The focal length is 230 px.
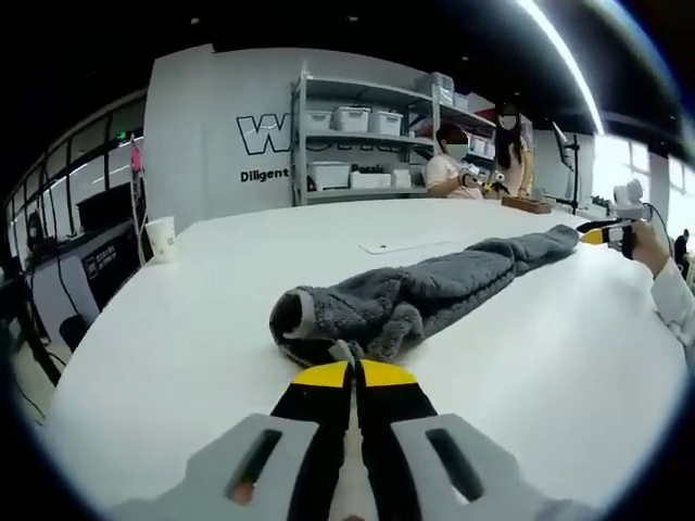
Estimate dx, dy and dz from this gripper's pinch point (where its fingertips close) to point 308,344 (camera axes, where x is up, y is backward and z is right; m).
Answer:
(-0.011, -0.033, -0.028)

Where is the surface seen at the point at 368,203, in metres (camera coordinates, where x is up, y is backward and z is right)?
(0.235, -0.937, 0.073)

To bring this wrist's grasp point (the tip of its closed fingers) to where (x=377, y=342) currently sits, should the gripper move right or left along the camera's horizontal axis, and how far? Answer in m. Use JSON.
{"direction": "right", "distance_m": 0.021}

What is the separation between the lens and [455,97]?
7.332 feet

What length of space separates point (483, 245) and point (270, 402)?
33.4 cm

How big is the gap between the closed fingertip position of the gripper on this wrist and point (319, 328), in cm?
2.5

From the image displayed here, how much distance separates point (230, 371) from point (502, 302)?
0.929 ft

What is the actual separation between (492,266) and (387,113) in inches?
88.19

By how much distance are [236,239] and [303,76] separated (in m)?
1.848

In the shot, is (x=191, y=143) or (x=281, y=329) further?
(x=191, y=143)

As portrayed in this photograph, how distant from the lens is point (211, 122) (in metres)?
1.780

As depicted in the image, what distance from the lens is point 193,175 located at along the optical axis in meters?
1.871

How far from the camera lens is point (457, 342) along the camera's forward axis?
0.174 meters

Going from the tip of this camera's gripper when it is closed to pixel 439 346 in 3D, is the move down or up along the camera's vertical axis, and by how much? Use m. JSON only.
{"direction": "down", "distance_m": 0.022}

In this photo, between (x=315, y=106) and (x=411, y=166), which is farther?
(x=411, y=166)

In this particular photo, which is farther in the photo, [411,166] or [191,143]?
[411,166]

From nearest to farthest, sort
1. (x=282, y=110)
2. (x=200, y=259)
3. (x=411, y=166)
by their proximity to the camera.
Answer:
(x=200, y=259), (x=282, y=110), (x=411, y=166)

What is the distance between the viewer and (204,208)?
6.715 ft

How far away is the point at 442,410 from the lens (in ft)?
0.373

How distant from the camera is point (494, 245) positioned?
29.2 cm

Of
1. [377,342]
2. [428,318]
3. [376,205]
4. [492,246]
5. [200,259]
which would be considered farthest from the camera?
[376,205]

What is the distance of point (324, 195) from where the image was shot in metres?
2.122

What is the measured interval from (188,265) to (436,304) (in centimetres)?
41.8

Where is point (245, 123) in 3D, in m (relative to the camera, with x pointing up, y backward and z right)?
(1.483, -1.981, -1.141)

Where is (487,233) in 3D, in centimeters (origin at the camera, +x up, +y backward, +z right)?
(6.4, -49.7, 33.8)

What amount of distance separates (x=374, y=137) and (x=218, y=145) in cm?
163.2

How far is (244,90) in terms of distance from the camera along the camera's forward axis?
5.939ft
